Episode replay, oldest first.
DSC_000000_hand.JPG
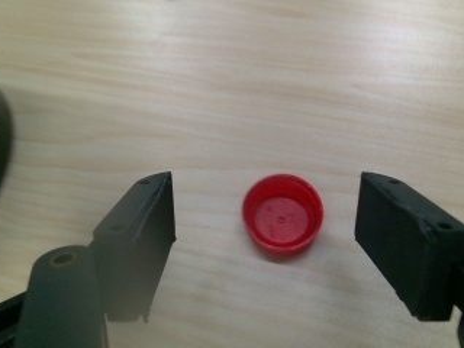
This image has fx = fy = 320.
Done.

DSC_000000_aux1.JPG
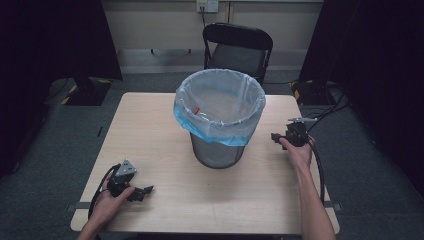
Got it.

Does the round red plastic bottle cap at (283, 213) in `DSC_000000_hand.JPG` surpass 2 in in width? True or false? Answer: False
